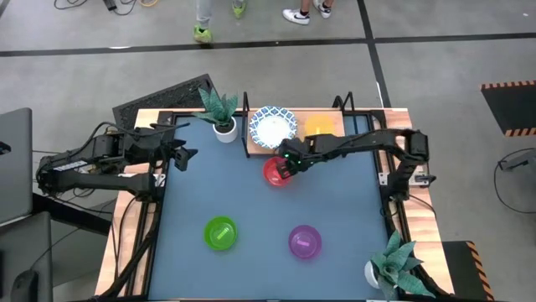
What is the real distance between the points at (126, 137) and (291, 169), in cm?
52.1
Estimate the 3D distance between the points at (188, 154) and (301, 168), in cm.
37.9
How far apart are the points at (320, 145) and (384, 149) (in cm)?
17.2
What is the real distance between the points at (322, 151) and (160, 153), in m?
0.458
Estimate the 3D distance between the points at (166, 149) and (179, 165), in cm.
6.6
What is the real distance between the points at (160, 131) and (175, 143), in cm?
10.8
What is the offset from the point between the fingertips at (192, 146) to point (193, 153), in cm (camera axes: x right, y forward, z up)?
1.6, -3.6, -2.4
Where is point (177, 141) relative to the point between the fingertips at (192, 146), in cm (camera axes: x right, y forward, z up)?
-4.5, -1.2, 1.6
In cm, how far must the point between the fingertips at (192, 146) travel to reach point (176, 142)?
5.1
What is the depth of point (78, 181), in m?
0.799
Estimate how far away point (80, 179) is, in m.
0.805
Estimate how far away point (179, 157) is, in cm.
74.1
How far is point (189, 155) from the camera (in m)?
0.748
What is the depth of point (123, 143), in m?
0.674
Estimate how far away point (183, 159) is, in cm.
73.8
